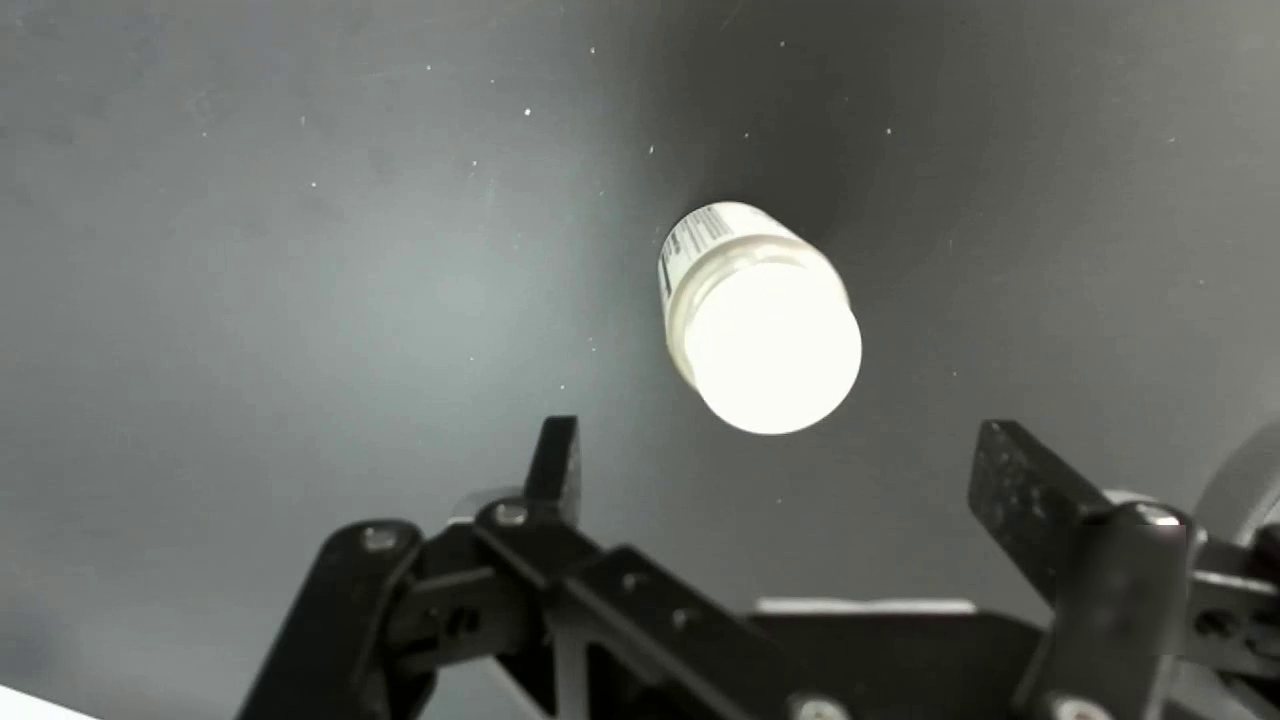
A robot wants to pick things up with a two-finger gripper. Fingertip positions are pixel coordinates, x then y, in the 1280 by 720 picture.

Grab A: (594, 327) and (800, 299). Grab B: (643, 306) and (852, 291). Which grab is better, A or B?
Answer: B

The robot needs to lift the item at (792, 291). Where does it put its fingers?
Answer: [[636, 373], [868, 249]]

